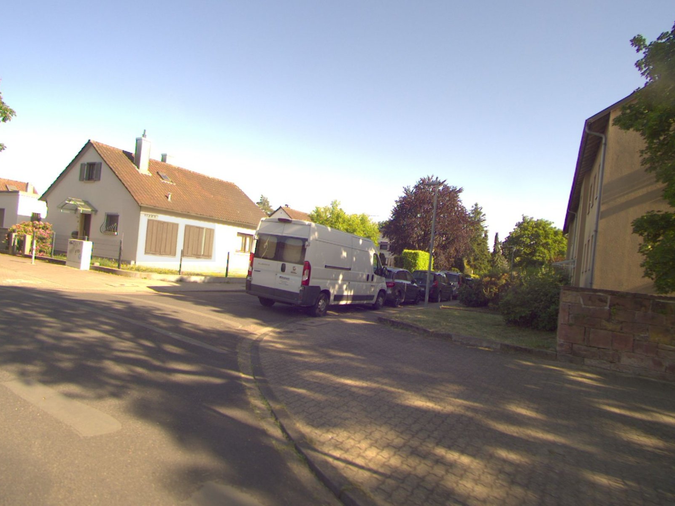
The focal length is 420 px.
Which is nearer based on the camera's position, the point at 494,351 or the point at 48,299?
the point at 494,351

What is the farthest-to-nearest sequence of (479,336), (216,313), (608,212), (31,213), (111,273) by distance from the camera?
(31,213) → (111,273) → (608,212) → (216,313) → (479,336)

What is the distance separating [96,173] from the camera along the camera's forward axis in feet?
71.7

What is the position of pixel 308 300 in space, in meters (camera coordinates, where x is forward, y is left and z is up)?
(10.71, 0.74, -1.19)

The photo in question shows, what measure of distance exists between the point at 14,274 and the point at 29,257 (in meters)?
6.46

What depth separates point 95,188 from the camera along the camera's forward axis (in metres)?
22.0

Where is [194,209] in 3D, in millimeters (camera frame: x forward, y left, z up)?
(22746, 7742, 2256)

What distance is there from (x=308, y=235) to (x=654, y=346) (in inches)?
294

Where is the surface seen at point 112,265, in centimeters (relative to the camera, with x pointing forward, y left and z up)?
(1871, 1005, -54)

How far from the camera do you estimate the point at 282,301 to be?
426 inches

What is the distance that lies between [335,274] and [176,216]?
43.9 ft

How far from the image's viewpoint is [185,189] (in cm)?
2453

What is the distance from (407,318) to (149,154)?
1870cm

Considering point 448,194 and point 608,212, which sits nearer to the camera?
point 608,212

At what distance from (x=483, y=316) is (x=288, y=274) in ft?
20.7

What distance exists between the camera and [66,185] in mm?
23516

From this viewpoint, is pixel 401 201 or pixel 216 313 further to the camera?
pixel 401 201

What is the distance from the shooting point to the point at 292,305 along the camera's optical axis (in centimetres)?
1109

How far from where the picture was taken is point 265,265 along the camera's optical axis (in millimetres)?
11303

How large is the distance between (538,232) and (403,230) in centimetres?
1911

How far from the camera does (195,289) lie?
15053 millimetres

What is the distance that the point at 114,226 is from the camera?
67.9ft

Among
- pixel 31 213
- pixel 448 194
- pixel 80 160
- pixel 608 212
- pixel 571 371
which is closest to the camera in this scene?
pixel 571 371
